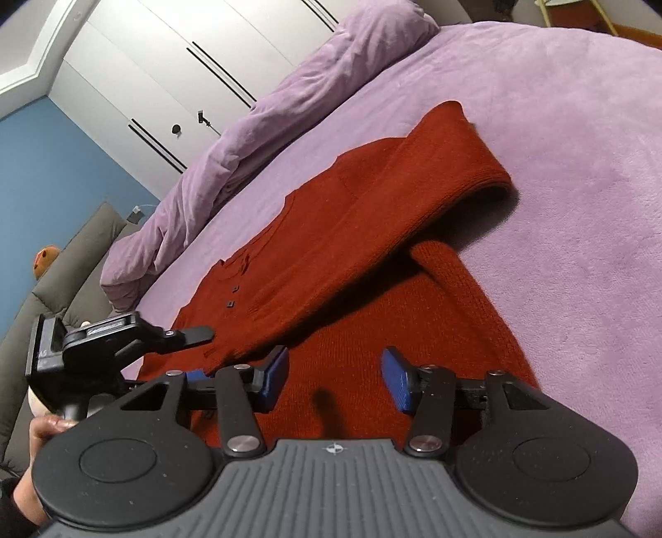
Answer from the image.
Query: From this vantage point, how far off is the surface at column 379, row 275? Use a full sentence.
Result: In this image, the depth of the surface at column 379, row 275 is roughly 194 millimeters.
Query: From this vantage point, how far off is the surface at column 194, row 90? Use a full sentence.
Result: In this image, the depth of the surface at column 194, row 90 is roughly 1725 millimeters.
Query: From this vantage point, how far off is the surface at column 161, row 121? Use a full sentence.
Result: In this image, the depth of the surface at column 161, row 121 is roughly 1850 millimeters.
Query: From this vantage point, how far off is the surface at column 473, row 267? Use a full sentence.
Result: In this image, the depth of the surface at column 473, row 267 is roughly 159 millimeters.
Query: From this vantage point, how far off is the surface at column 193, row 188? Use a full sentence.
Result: In this image, the depth of the surface at column 193, row 188 is roughly 895 millimeters.
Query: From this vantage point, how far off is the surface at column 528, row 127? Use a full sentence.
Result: In this image, the depth of the surface at column 528, row 127 is roughly 188 millimeters.
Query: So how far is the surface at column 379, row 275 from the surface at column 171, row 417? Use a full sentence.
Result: The direct distance between the surface at column 379, row 275 and the surface at column 171, row 417 works out to 153 millimeters.
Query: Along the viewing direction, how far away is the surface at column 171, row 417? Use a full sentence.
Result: Judging by eye, the surface at column 171, row 417 is 62 millimeters from the camera.
